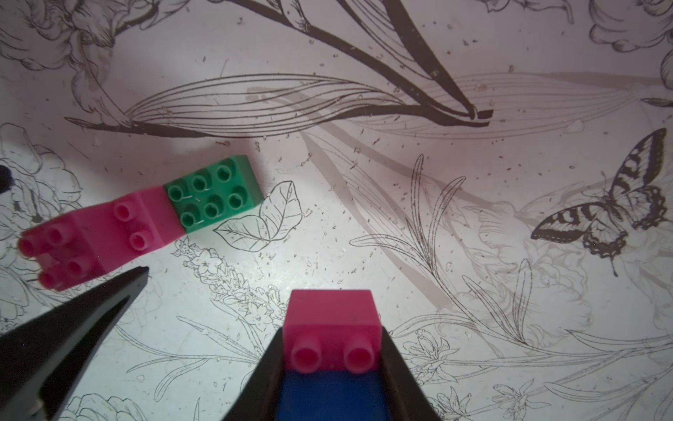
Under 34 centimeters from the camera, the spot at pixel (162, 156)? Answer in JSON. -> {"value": true}
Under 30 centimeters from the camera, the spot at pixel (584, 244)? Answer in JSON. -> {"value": true}
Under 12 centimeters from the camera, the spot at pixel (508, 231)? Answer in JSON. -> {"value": false}
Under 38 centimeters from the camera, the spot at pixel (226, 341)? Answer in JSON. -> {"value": true}
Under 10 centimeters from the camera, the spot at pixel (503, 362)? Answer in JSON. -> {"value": false}
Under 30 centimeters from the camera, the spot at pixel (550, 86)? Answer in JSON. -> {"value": true}
